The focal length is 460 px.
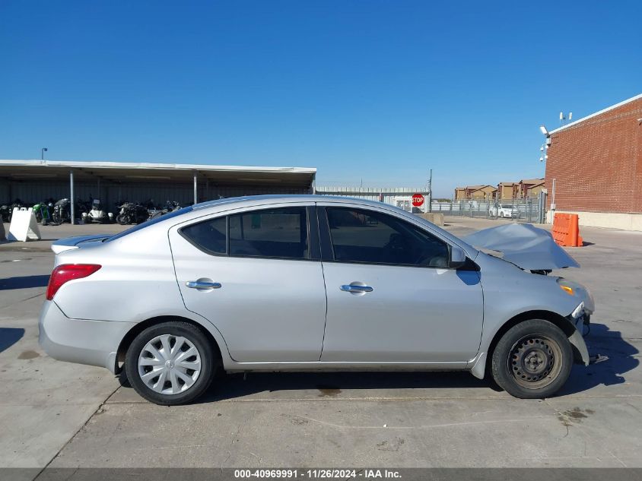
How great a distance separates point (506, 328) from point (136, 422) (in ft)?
10.1

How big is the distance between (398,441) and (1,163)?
28.2m

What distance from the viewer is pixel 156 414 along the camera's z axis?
366 centimetres

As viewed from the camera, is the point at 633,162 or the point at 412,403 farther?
the point at 633,162

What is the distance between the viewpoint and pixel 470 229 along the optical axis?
28.0m

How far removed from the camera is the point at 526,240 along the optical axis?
4.96 metres

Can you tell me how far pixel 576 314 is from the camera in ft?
13.0

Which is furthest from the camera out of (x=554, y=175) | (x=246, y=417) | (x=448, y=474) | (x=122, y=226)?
(x=554, y=175)

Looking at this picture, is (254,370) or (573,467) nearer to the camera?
(573,467)

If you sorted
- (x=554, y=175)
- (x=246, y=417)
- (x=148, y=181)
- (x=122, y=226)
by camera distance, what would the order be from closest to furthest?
(x=246, y=417), (x=122, y=226), (x=148, y=181), (x=554, y=175)

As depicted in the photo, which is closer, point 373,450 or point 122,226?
point 373,450

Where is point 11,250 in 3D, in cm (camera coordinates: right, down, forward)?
(-986, 31, 1483)

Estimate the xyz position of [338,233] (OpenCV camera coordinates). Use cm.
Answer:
(14, -6, 391)

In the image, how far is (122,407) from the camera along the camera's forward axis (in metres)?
3.77

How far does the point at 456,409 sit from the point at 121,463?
99.8 inches

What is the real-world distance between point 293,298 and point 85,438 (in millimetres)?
1774

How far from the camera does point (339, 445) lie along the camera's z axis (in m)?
3.23

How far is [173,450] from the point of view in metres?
3.14

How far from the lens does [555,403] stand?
397 centimetres

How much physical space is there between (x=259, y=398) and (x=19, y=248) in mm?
14852

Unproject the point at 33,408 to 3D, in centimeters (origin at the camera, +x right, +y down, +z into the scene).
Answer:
(-232, 136, 375)

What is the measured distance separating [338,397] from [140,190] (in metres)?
33.4

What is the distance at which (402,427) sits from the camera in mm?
3509
